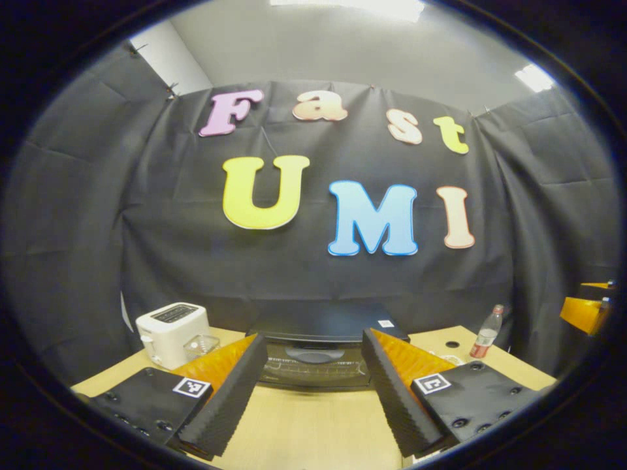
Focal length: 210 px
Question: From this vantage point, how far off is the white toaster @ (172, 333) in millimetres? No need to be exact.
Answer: The depth is 377 millimeters.

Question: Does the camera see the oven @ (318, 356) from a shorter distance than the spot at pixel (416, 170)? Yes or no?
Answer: yes

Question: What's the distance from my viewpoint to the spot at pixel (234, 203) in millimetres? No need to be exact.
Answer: Maybe 756 millimeters.

